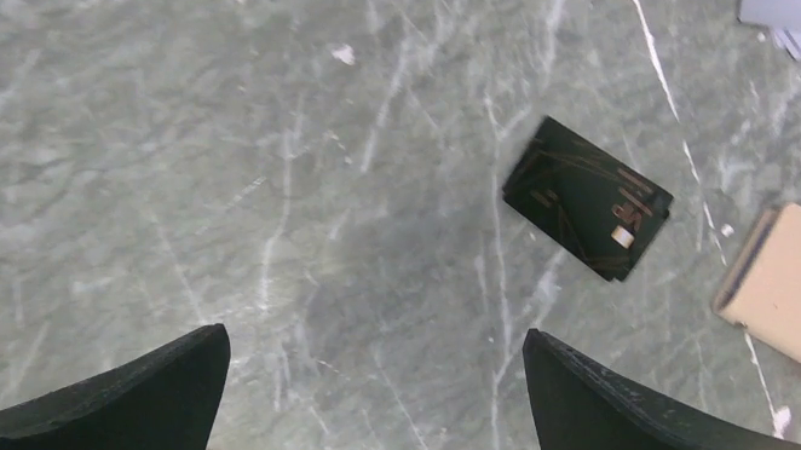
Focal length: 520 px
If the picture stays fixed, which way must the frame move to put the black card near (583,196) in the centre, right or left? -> Right
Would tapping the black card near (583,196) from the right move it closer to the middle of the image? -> Yes
